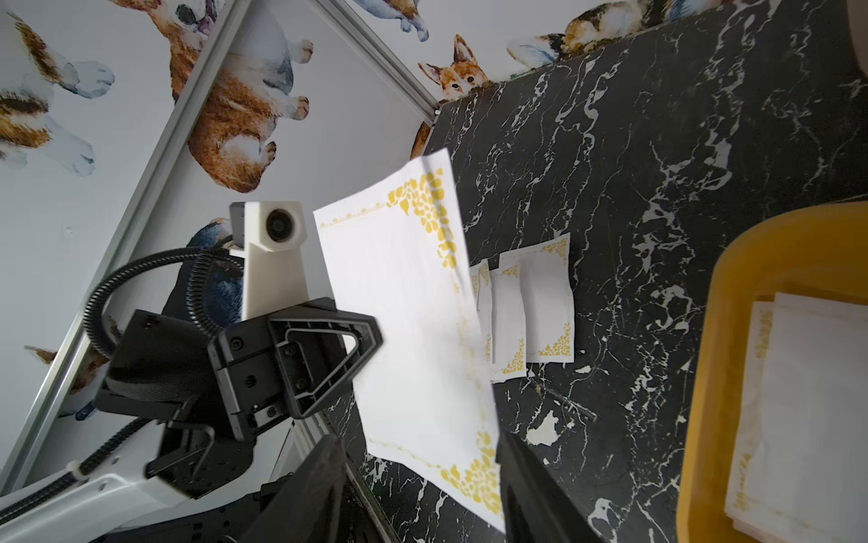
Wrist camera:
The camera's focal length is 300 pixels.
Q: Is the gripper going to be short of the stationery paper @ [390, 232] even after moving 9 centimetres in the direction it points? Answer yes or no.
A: no
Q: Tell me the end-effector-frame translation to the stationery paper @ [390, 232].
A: left 1.6 centimetres, up 4.2 centimetres, forward 7.1 centimetres
